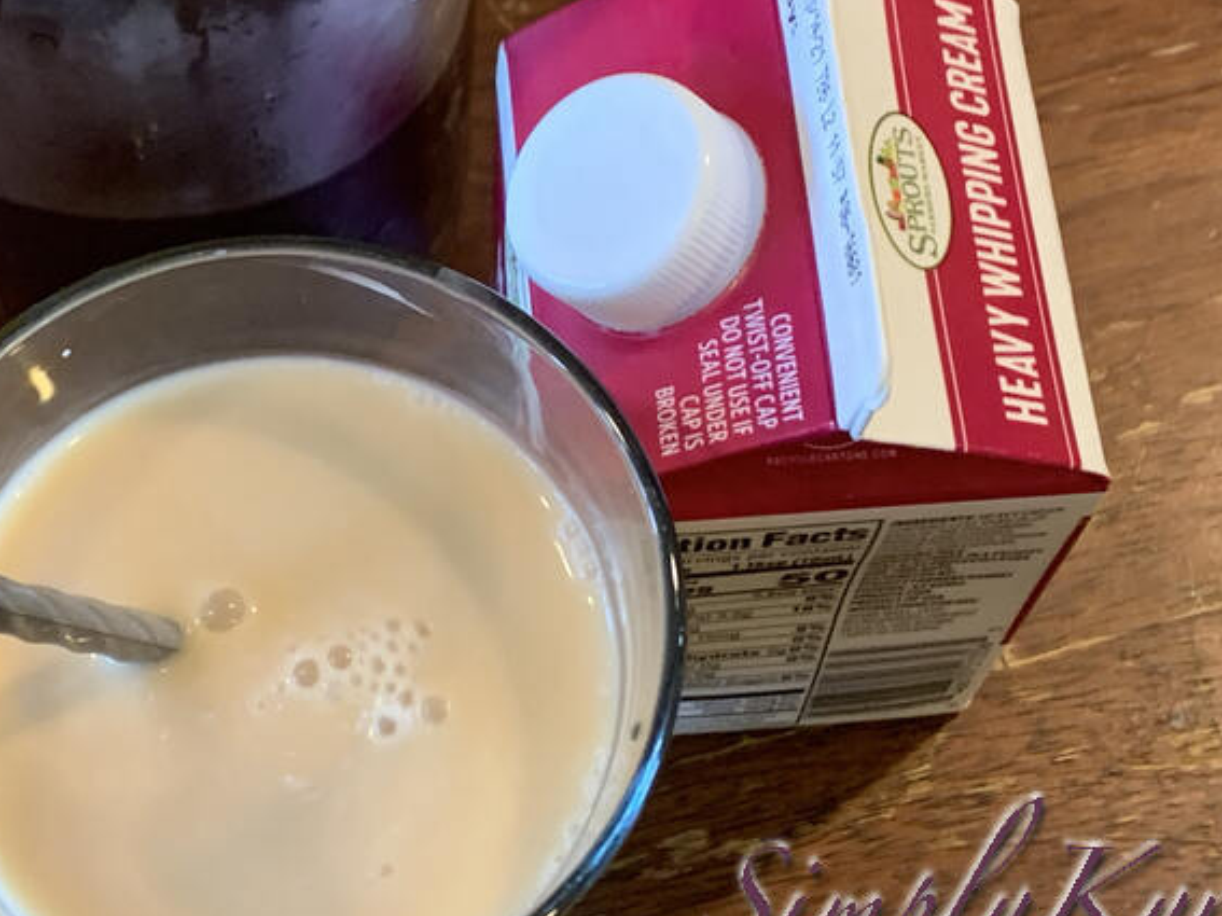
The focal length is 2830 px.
Edge to edge, the white plastic twist-off cap at pixel (x=634, y=201) spans 3.3 centimetres.
From where the picture was taken, the carton of heavy whipping cream at pixel (x=815, y=309) is about 34.3 centimetres away.
